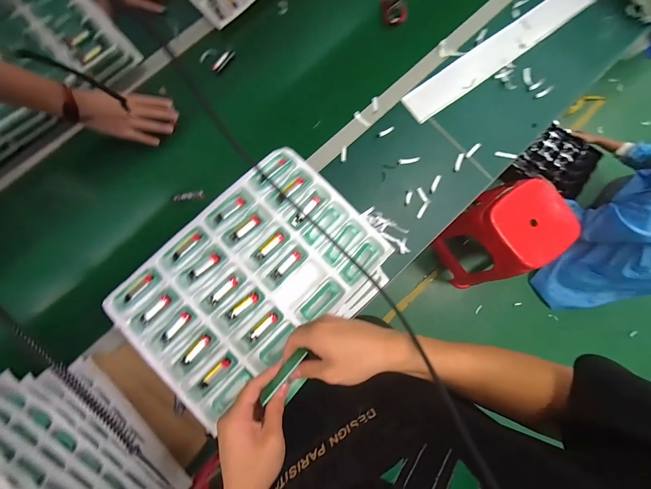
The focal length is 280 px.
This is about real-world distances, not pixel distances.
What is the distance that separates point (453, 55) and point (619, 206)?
88.1 cm

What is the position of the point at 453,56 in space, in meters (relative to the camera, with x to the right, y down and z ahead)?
(0.314, -0.460, 0.685)

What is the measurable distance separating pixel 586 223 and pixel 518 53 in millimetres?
836

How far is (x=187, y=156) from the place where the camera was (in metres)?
0.804

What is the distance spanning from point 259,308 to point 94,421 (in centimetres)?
31.8

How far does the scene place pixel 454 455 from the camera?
22.0 centimetres

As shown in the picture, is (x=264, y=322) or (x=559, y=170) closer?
(x=264, y=322)

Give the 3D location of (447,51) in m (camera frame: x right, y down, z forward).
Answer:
(0.299, -0.473, 0.686)

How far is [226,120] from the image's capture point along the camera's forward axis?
78.7 cm

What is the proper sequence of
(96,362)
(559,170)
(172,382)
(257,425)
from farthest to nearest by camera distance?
(559,170) → (96,362) → (172,382) → (257,425)

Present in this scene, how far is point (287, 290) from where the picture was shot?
0.526 m

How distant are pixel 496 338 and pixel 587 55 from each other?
1155mm

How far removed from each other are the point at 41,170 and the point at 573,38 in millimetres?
1359

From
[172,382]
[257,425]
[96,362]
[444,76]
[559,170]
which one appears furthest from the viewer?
[559,170]

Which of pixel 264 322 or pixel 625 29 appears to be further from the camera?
pixel 625 29

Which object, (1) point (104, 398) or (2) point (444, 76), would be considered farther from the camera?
(2) point (444, 76)

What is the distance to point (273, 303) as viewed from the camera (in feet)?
1.709

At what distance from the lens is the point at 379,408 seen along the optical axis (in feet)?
0.998

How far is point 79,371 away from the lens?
523 millimetres

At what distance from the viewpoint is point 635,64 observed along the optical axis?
4.683 ft

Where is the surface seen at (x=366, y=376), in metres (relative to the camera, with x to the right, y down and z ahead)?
(0.043, 0.139, 0.294)

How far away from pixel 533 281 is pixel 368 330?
4.788ft

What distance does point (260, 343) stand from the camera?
513 millimetres
